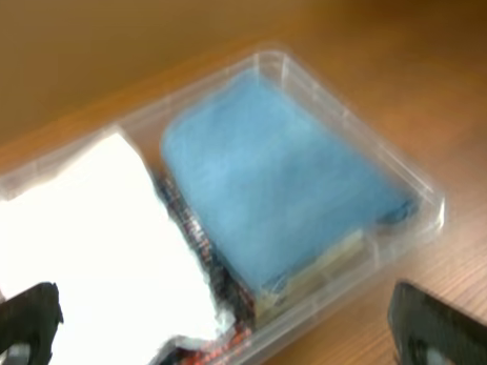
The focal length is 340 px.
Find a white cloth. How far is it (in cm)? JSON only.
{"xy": [84, 235], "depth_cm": 32.8}
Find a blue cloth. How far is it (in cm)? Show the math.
Pixel: (283, 190)
Edge pixels: (199, 219), (336, 134)
Apparent span = sqrt((336 - 199)^2 + (219 - 134)^2) = 161 px
Physical span: about 16.3 cm
Depth = focal length * physical span / apparent span = 340 * 16.3 / 161 = 34.4 cm
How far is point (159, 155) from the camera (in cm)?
52.4
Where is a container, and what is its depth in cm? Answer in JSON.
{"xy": [390, 240], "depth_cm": 41.7}
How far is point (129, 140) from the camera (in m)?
0.546
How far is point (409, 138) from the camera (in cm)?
49.7
